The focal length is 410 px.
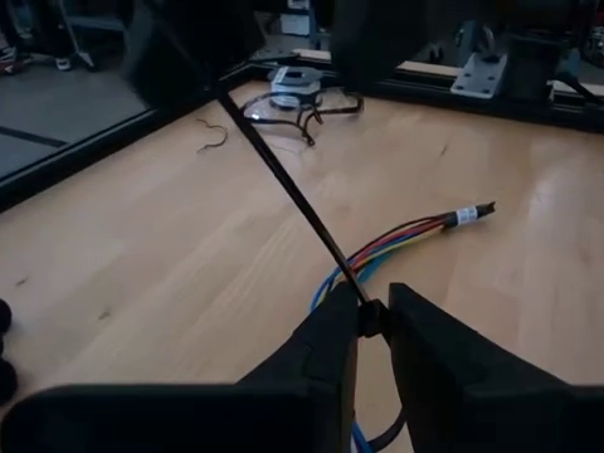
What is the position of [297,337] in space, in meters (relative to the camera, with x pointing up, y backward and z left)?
(-0.020, -0.073, 0.001)

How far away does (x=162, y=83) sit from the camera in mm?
93

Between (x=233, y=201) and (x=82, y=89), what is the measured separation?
129.80 inches

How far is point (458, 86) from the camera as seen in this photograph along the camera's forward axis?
0.495 metres

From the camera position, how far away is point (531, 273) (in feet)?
0.855

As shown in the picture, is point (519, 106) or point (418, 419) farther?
point (519, 106)

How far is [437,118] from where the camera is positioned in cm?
47.2

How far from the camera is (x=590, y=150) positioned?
39.7 cm

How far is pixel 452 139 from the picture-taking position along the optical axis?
0.428 metres

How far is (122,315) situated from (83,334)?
22 millimetres

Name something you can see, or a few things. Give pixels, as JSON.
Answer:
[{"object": "black zip tie", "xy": [285, 176]}, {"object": "cables", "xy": [404, 233]}]

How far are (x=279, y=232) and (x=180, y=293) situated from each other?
85 millimetres

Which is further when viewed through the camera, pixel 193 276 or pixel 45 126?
pixel 45 126

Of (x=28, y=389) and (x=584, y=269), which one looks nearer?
(x=28, y=389)

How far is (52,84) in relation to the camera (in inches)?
126.62

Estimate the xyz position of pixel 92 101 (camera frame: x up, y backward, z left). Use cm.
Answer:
(85.6, -290.5, 142.3)

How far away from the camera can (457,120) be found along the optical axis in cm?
46.7

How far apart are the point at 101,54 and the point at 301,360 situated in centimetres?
417.7
